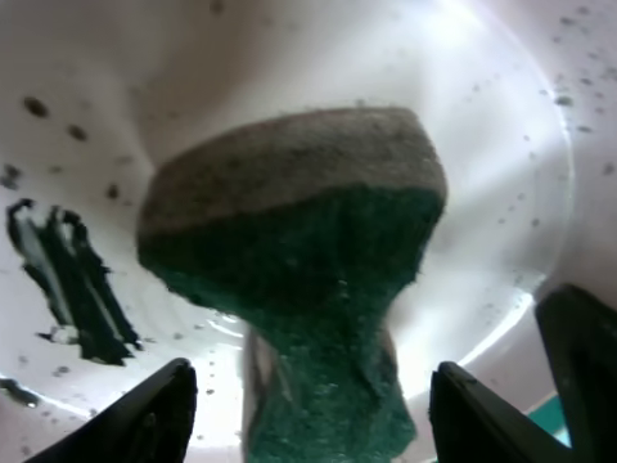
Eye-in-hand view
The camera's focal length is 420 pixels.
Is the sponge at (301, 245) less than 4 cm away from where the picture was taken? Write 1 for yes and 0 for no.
0
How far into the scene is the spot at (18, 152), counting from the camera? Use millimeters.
That's 81 mm.
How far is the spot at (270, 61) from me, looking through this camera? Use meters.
0.076 m.
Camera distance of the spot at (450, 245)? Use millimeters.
It's about 109 mm away.
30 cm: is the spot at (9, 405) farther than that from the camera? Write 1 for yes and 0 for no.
0
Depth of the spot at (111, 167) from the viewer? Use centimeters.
It's roughly 8.6 cm from the lens.
